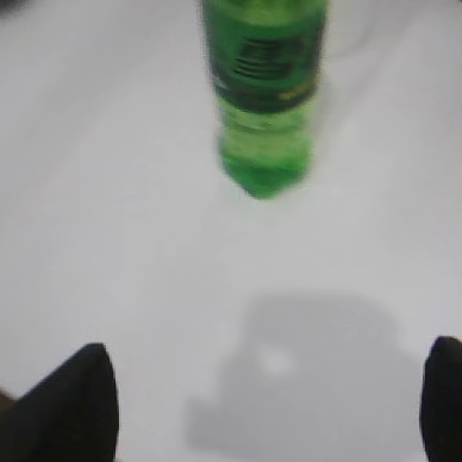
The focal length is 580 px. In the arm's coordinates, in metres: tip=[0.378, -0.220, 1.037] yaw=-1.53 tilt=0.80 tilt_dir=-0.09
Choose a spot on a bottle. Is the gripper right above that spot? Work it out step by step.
Bottle: pixel (266, 42)
Going straight down, the gripper lands at: (220, 446)
Gap right in the picture ≈ 0.007 m
Gap up in the picture ≈ 0.143 m
Picture right, in the arm's axes = (cos(yaw), sin(yaw)) = (cos(-1.53), sin(-1.53)) = (0.041, -0.999)
Picture up, in the arm's axes = (-sin(yaw), cos(yaw)) = (0.999, 0.041)
Move = gap right · picture right + gap up · picture up = 0.007 · (0.041, -0.999) + 0.143 · (0.999, 0.041) = (0.143, -0.001) m
Goal = tip + move = (0.378, -0.220) + (0.143, -0.001) = (0.521, -0.221) m
Distance to move = √(0.143² + (-0.001)²) = 0.143 m
Lined up (within 0.02 m)? 0.143 ≥ 0.02, so no
